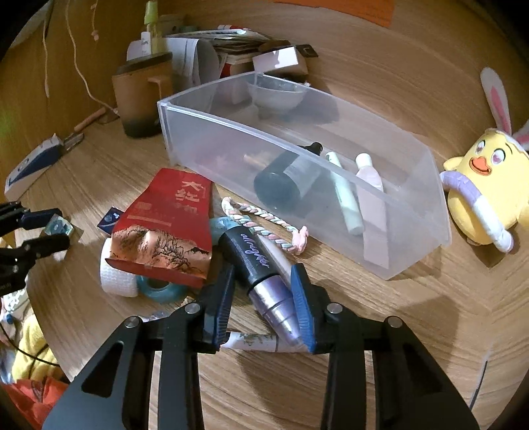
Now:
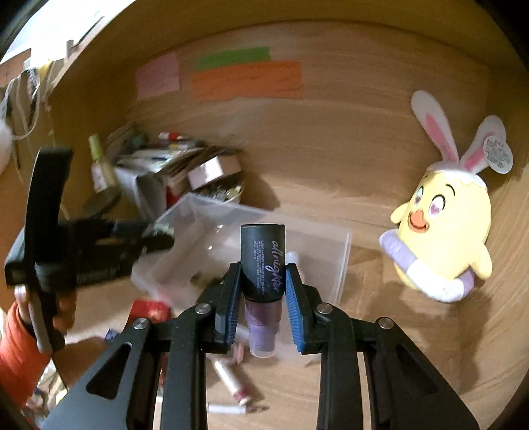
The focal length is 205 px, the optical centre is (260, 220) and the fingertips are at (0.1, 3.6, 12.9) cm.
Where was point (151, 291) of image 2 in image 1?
[186, 163]
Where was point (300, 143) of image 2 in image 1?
[375, 64]
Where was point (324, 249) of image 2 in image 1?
[399, 157]
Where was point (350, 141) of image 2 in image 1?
[421, 79]
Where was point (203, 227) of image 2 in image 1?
[258, 115]
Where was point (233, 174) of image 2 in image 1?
[301, 71]
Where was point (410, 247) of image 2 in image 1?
[475, 183]
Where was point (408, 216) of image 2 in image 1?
[469, 161]
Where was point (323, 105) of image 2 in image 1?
[406, 40]
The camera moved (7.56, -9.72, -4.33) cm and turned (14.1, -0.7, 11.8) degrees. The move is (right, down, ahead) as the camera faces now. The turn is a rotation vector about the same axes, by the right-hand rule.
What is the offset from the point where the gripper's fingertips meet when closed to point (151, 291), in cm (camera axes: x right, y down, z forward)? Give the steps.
In image 1: (186, 163)
Lens distortion: too large to triangulate
Depth ≈ 24.2 cm
Right of the camera ≈ -15.1 cm
Down from the camera ≈ 9.9 cm
Offset = (right, down, depth) − fingertips = (-15.1, 9.9, 24.2) − (0.1, 3.6, 12.9) = (-15.2, 6.3, 11.3) cm
Between the fingers? no
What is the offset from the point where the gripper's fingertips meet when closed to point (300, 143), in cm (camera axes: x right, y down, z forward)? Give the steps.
In image 1: (375, 64)
Lens distortion: too large to triangulate
Depth ≈ 31.8 cm
Right of the camera ≈ 6.5 cm
Down from the camera ≈ -12.7 cm
Offset = (right, down, depth) − fingertips = (6.5, -12.7, 31.8) − (0.1, 3.6, 12.9) = (6.4, -16.3, 18.9) cm
Between the fingers? no
